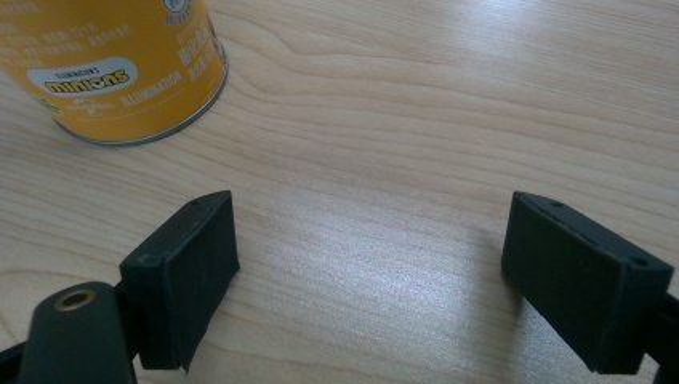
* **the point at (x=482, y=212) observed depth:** 109 mm.
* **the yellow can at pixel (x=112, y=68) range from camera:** 99 mm.
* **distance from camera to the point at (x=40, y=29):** 85 mm.
